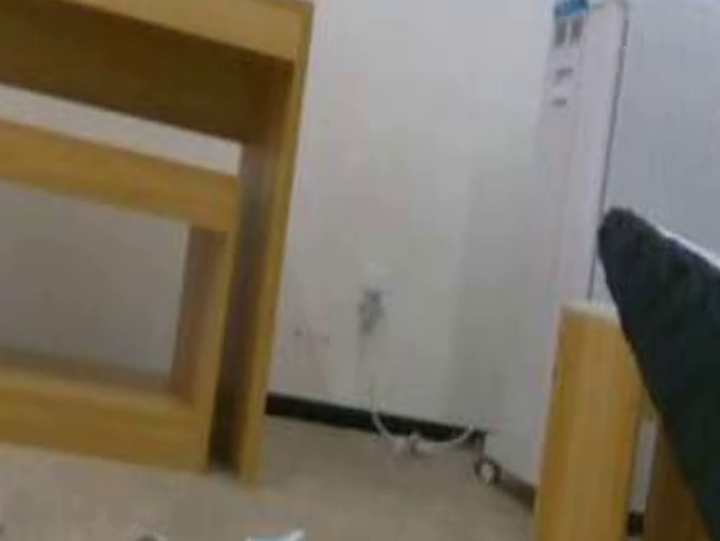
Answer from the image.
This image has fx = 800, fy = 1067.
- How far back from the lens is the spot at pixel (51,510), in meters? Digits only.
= 1.303
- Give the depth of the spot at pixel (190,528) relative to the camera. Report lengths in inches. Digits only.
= 55.4
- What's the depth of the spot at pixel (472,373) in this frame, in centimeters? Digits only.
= 268.9
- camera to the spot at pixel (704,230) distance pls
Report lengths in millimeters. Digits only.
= 2139
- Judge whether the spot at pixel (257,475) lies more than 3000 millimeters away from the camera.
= No
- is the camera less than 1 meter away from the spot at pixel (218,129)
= No
